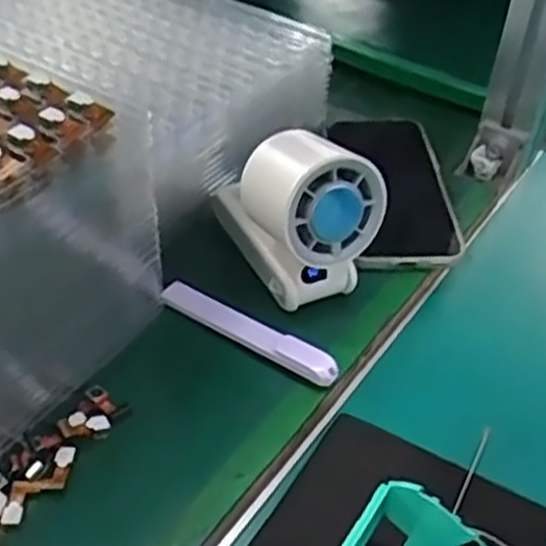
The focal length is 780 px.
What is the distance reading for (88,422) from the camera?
378 millimetres

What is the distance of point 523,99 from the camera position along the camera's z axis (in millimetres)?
603

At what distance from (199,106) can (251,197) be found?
8.8 centimetres

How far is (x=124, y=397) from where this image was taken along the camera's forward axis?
0.393 m

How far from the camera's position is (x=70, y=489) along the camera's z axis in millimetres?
356

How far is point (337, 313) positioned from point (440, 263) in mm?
78

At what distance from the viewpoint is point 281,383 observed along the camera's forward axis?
1.352 ft

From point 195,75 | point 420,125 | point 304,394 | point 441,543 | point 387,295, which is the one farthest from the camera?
point 420,125

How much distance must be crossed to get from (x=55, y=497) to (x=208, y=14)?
384 millimetres

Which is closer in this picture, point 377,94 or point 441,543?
point 441,543

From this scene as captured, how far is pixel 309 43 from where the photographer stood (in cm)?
55.6

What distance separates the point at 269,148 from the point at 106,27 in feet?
0.645

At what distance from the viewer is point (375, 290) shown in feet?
1.538

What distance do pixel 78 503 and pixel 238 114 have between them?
0.279 metres

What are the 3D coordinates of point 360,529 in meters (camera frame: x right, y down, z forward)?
(0.036, 0.106, 0.317)

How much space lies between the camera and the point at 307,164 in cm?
42.0

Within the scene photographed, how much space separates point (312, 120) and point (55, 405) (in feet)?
1.001

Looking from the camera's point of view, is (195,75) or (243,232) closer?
(243,232)

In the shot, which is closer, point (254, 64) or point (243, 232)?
point (243, 232)

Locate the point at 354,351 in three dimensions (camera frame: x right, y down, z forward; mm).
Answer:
(45, 43, 427)

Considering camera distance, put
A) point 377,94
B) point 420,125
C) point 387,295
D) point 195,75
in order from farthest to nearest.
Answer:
point 377,94 > point 420,125 > point 195,75 > point 387,295

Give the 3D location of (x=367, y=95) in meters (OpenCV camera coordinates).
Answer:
(0.078, -0.147, 0.656)

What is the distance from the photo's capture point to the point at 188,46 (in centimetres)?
56.4
